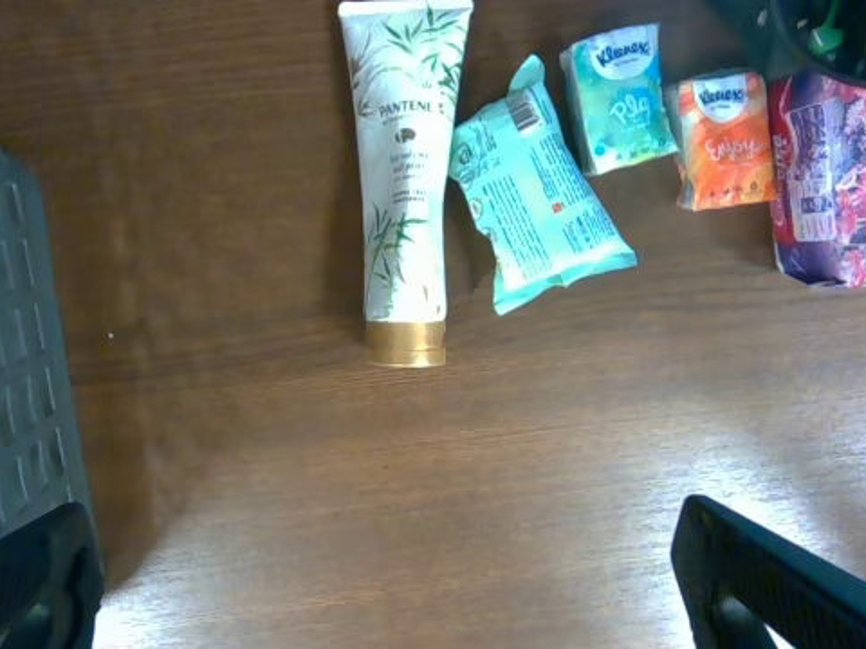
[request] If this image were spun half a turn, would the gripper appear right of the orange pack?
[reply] yes
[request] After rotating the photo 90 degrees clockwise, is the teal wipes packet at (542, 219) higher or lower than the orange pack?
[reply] higher
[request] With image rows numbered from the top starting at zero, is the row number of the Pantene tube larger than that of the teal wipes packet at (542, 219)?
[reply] no
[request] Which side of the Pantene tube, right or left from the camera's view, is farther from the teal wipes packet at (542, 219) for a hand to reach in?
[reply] left
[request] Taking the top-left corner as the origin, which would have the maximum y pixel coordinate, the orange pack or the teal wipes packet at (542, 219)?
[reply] the teal wipes packet
